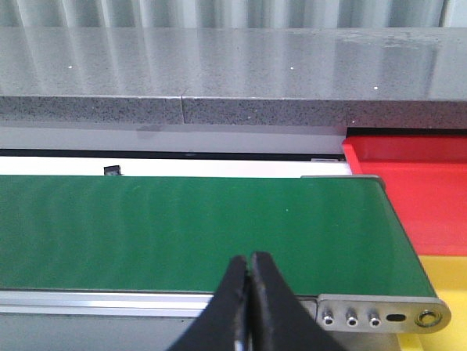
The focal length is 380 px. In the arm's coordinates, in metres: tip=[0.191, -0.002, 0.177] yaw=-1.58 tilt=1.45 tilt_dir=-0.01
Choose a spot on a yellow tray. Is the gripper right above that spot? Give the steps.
Yellow tray: pixel (466, 348)
Spot straight below the gripper: below the picture
Error right in the picture ≈ 0.147 m
Error up in the picture ≈ 0.106 m
Picture right, in the arm's axes = (cos(yaw), sin(yaw)) = (cos(-1.58), sin(-1.58)) = (-0.009, -1.000)
Picture up, in the arm's axes = (-sin(yaw), cos(yaw)) = (1.000, -0.009)
Move = error right × picture right + error up × picture up = 0.147 × (-0.009, -1.000) + 0.106 × (1.000, -0.009) = (0.105, -0.148) m
New position = tip + move = (0.191, -0.002) + (0.105, -0.148) = (0.296, -0.150) m
Length of the move = √(0.105² + (-0.148)²) = 0.181 m
Lined up (within 0.02 m)? 0.181 ≥ 0.02, so no
